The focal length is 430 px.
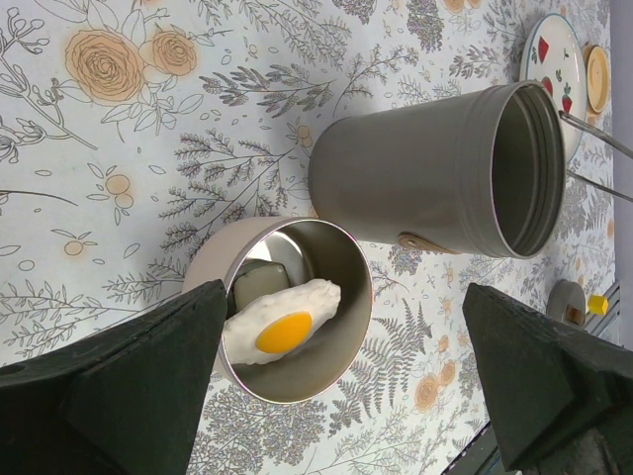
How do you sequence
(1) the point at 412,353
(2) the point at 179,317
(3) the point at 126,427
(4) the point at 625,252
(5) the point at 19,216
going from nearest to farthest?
(3) the point at 126,427 < (2) the point at 179,317 < (5) the point at 19,216 < (1) the point at 412,353 < (4) the point at 625,252

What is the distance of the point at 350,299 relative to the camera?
30.6cm

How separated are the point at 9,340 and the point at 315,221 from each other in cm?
17.3

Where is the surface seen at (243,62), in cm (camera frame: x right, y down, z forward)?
(-4.9, -12.0, 29.7)

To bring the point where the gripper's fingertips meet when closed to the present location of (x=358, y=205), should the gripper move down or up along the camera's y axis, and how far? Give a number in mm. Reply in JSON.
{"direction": "up", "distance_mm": 43}

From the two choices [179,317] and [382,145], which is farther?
[382,145]

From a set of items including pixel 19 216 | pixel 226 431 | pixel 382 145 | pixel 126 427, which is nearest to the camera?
pixel 126 427

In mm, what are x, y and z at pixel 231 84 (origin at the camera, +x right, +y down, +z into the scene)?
(-56, -103, 293)

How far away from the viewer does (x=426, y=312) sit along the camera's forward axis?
1.455 feet

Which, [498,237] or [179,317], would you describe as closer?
[179,317]

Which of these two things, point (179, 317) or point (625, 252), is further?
point (625, 252)

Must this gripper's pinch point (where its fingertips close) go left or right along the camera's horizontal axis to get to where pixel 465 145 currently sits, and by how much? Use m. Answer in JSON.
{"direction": "right", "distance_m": 0.070}

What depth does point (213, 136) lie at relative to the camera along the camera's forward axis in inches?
11.33

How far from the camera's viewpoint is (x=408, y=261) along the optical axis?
0.419 meters

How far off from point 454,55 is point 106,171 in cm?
36.3

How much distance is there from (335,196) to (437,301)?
0.674 ft

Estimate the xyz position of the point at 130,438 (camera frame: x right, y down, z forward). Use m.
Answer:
(-0.038, 0.041, 0.089)

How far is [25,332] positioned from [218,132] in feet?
0.519

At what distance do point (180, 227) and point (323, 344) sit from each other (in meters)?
0.127

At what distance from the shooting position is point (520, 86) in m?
0.228

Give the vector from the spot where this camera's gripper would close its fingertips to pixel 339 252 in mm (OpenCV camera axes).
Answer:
(6, -9, 152)

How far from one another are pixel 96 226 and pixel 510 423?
23.2cm

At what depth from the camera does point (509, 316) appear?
0.106 m

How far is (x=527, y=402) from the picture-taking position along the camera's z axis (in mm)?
95

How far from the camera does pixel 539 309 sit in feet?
2.032

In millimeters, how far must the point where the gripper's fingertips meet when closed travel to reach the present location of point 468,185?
117

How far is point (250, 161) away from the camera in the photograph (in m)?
0.306
